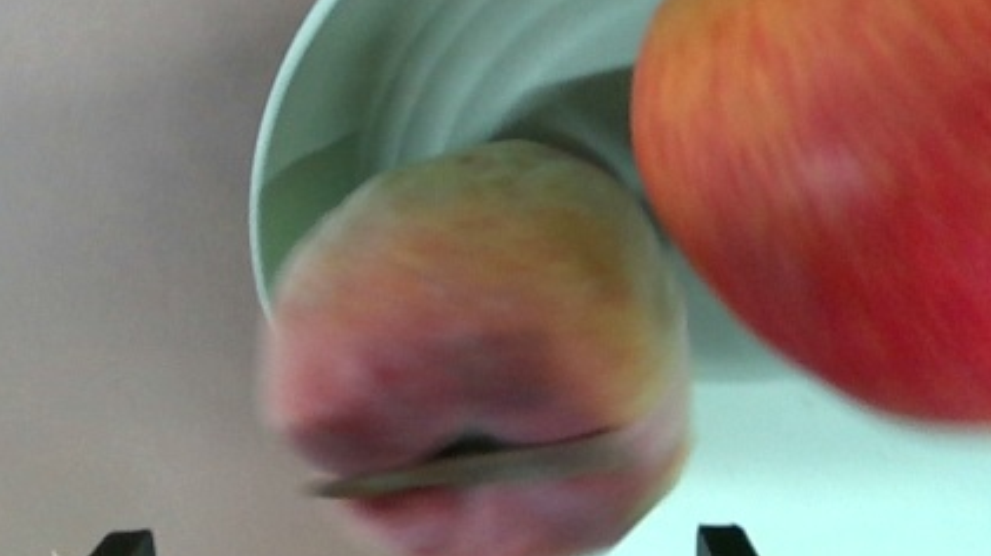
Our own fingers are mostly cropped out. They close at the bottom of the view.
Can you tell which is nearer the fingertips, the pomegranate or the peach?
The peach
